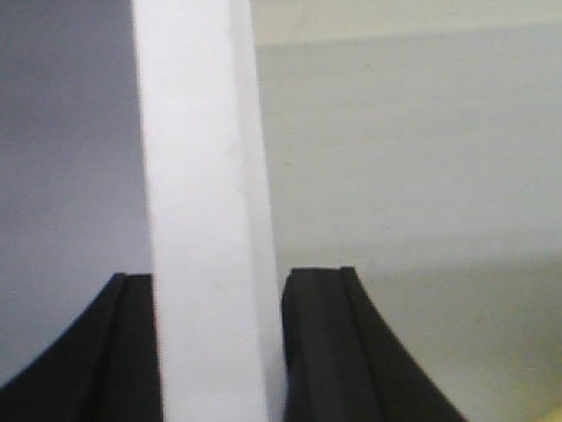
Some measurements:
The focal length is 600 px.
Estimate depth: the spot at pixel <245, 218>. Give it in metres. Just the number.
0.083
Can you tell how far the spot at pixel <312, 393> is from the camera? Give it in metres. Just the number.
0.081
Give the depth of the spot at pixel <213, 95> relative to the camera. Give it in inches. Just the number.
3.4
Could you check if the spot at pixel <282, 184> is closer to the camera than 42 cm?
Yep.
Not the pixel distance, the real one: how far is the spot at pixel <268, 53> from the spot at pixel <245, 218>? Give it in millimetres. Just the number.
244
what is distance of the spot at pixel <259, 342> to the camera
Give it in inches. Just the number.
3.2
